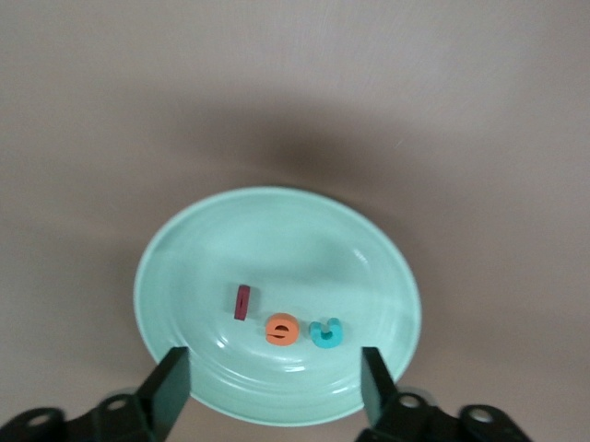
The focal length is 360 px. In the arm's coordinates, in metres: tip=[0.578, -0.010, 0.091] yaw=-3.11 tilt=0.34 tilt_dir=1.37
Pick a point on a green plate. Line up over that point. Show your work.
Green plate: at (316, 262)
Spot straight below the gripper: (294, 254)
Gap right in the picture ≈ 0.016 m
Gap up in the picture ≈ -0.007 m
Picture right, in the arm's axes = (cos(yaw), sin(yaw)) = (cos(-3.11), sin(-3.11)) = (-1.000, -0.032)
Picture up, in the arm's axes = (-sin(yaw), cos(yaw)) = (0.032, -1.000)
Move = gap right × picture right + gap up × picture up = 0.016 × (-1.000, -0.032) + (-0.007) × (0.032, -1.000) = (-0.016, 0.006) m
Target = tip + move = (0.578, -0.010) + (-0.016, 0.006) = (0.562, -0.004) m
Distance to move = √((-0.016)² + 0.006²) = 0.017 m
Lined up before the move (within 0.02 m)? 0.017 < 0.02, so yes
